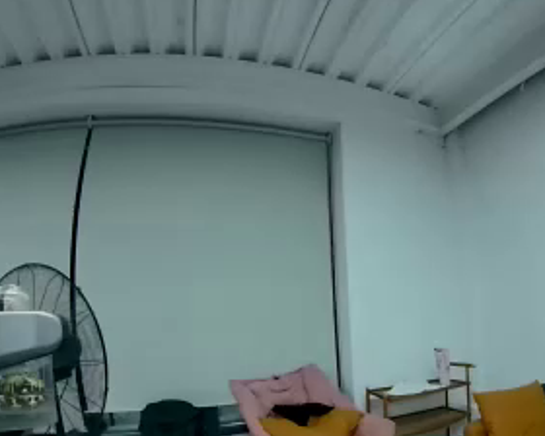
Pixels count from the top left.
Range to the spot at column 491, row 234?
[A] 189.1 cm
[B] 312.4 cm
[A] 189.1 cm
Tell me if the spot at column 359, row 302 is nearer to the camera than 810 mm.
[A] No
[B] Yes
[A] No
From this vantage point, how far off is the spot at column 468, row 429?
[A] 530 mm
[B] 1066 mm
[B] 1066 mm
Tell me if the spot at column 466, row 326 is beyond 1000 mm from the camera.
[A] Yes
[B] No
[A] Yes
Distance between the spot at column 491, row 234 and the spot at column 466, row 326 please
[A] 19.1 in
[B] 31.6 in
[B] 31.6 in
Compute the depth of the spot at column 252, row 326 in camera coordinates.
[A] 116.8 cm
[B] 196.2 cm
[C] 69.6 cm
[B] 196.2 cm
